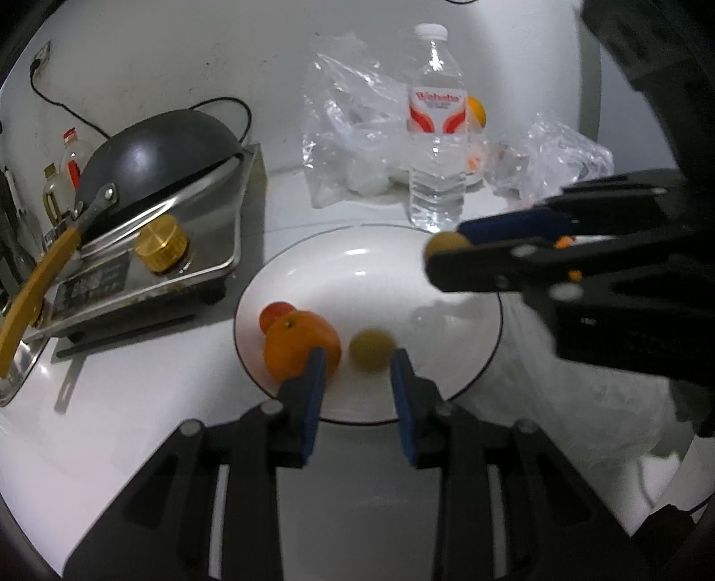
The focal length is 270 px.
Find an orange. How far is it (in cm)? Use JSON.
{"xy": [299, 331], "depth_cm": 13.8}
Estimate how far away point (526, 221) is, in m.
0.102
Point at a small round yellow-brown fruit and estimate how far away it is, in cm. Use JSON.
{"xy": [373, 347], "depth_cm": 16.5}
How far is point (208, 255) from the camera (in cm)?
16.9
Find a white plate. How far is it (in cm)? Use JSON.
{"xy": [361, 277], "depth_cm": 22.9}
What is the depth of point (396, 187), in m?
0.379
